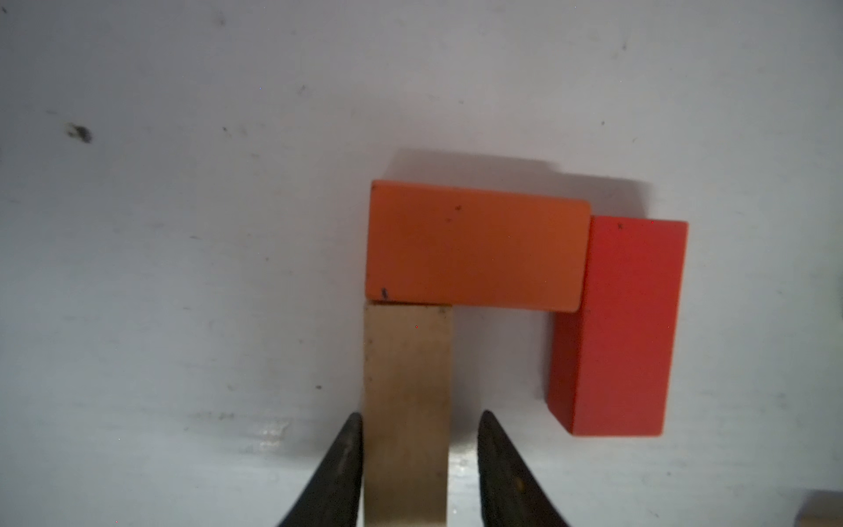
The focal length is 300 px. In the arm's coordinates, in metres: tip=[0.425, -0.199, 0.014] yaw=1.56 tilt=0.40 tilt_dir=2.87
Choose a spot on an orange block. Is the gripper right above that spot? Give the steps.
Orange block: at (475, 246)
Spot straight below the gripper: (419, 425)
Error right in the picture: about 0.013 m
Error up in the picture: about 0.054 m
Picture right, in the arm's axes = (cos(yaw), sin(yaw)) = (cos(1.56), sin(1.56)) = (0.011, 1.000)
Picture up, in the arm's axes = (-sin(yaw), cos(yaw)) = (-1.000, 0.011)
Move = error right * picture right + error up * picture up = 0.013 * (0.011, 1.000) + 0.054 * (-1.000, 0.011) = (-0.054, 0.014) m
New position = tip + move = (0.425, -0.199) + (-0.054, 0.014) = (0.371, -0.185) m
Length of the move = sqrt((-0.054)^2 + 0.014^2) = 0.056 m
Lined up (within 0.02 m)? 0.056 >= 0.02, so no
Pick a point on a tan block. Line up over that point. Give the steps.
Tan block: at (406, 388)
Spot straight below the gripper: (419, 425)
Error right in the picture: about -0.005 m
Error up in the picture: about 0.018 m
Picture right, in the arm's axes = (cos(yaw), sin(yaw)) = (cos(1.56), sin(1.56)) = (0.011, 1.000)
Picture up, in the arm's axes = (-sin(yaw), cos(yaw)) = (-1.000, 0.011)
Move = error right * picture right + error up * picture up = -0.005 * (0.011, 1.000) + 0.018 * (-1.000, 0.011) = (-0.018, -0.005) m
New position = tip + move = (0.425, -0.199) + (-0.018, -0.005) = (0.407, -0.204) m
Length of the move = sqrt((-0.018)^2 + (-0.005)^2) = 0.019 m
Already lined up (within 0.02 m)? 0.019 < 0.02, so yes
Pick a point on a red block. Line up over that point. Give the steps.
Red block: at (616, 328)
Spot straight below the gripper: (419, 425)
Error right in the picture: about 0.055 m
Error up in the picture: about 0.033 m
Picture right, in the arm's axes = (cos(yaw), sin(yaw)) = (cos(1.56), sin(1.56)) = (0.011, 1.000)
Picture up, in the arm's axes = (-sin(yaw), cos(yaw)) = (-1.000, 0.011)
Move = error right * picture right + error up * picture up = 0.055 * (0.011, 1.000) + 0.033 * (-1.000, 0.011) = (-0.032, 0.055) m
New position = tip + move = (0.425, -0.199) + (-0.032, 0.055) = (0.393, -0.144) m
Length of the move = sqrt((-0.032)^2 + 0.055^2) = 0.064 m
Already lined up (within 0.02 m)? 0.064 >= 0.02, so no
